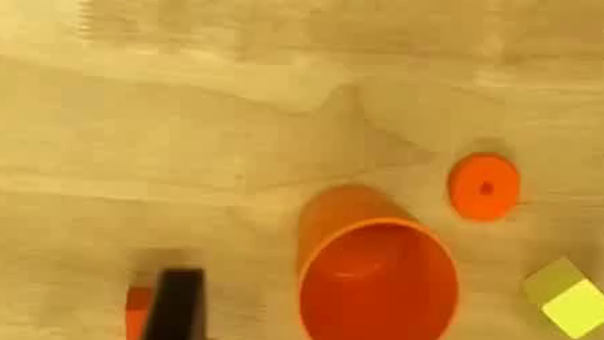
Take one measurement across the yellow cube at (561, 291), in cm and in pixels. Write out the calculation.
Actual size ≈ 4.1 cm
Endpoints: (540, 270), (597, 327)
Apparent size = √((597 − 540)² + (327 − 270)²) = 81 px
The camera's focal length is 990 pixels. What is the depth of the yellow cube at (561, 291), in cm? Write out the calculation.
Depth = focal length × actual size / apparent size = 990 × 4.1 / 81 = 50.1 cm
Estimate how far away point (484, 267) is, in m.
0.55
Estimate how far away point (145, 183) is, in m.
0.51
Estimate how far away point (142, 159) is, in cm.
50.9
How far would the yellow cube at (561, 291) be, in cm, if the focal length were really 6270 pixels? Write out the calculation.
Depth = focal length × actual size / apparent size = 6270 × 4.1 / 81 = 317.4 cm
